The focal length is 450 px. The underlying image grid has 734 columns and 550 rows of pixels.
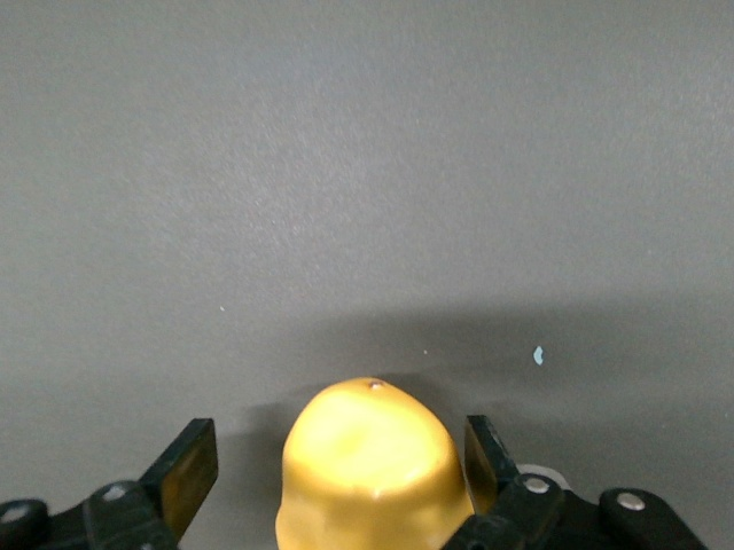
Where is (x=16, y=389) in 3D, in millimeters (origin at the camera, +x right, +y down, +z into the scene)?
(-146, 45, 181)

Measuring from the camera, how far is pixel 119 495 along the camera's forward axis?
0.104 metres

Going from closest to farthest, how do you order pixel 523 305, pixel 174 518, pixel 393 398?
1. pixel 174 518
2. pixel 393 398
3. pixel 523 305

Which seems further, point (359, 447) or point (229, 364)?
point (229, 364)

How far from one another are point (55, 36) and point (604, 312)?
0.245 m

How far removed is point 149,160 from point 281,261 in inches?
2.66

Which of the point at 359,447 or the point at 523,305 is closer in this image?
the point at 359,447

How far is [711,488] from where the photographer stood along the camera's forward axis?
16.8 centimetres

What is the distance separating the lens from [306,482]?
13.8 centimetres

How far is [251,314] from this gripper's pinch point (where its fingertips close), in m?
0.062

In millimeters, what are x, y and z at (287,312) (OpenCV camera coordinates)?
(-33, 13, 175)

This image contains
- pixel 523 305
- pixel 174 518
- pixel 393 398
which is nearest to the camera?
pixel 174 518

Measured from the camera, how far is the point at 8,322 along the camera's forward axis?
18.1 cm

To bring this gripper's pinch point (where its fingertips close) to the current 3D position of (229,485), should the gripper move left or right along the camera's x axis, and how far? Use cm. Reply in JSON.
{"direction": "left", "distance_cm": 4.6}

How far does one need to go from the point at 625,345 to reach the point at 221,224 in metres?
0.164

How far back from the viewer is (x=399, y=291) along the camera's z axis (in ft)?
0.568

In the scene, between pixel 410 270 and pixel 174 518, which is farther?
pixel 410 270

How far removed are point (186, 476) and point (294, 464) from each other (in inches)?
1.29

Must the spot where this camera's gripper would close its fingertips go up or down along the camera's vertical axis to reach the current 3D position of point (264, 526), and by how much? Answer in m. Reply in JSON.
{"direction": "down", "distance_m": 0.037}

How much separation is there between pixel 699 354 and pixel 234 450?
0.184m

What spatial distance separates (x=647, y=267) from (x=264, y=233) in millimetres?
148

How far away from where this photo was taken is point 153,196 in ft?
0.583

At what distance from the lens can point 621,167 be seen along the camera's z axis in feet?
0.553

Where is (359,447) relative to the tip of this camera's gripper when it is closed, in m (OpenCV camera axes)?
(0.007, -0.010, -0.027)

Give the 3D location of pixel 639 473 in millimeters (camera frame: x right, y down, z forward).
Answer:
(103, 75, 169)

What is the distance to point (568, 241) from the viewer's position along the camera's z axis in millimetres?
170

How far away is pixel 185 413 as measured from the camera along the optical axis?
17.8cm
